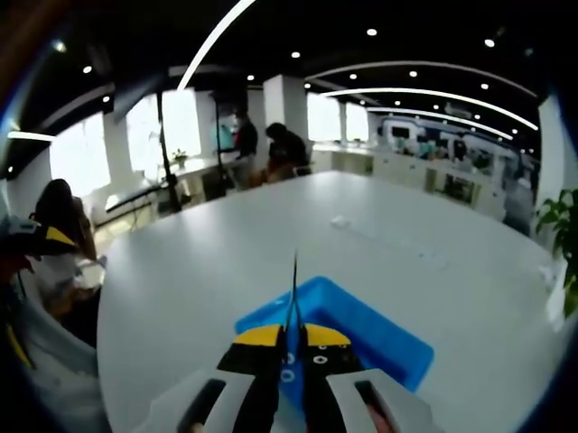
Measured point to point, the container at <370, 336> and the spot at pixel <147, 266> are 450 mm apart.
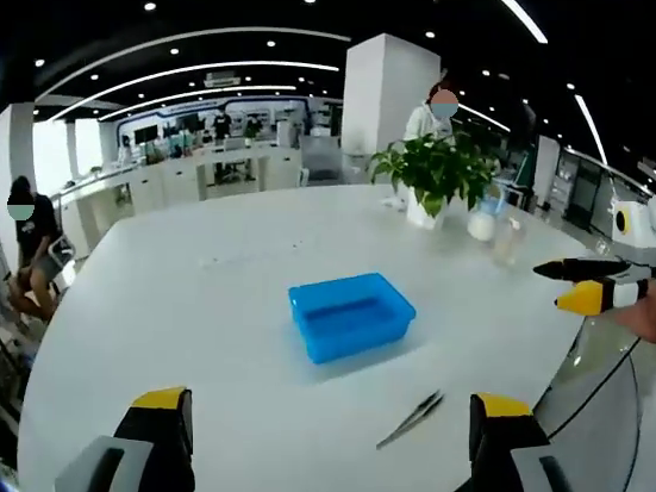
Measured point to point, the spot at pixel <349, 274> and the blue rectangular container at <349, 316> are 134 mm apart.
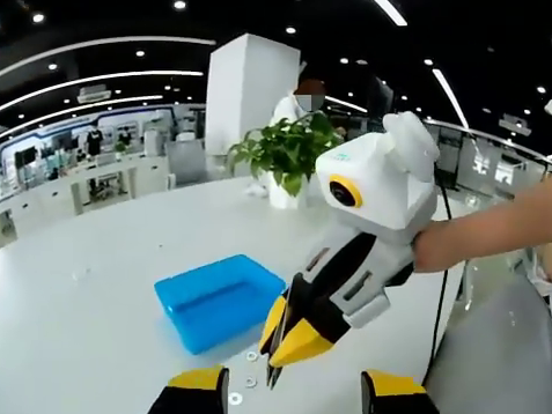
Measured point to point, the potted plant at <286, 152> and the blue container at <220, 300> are 488 mm apart.
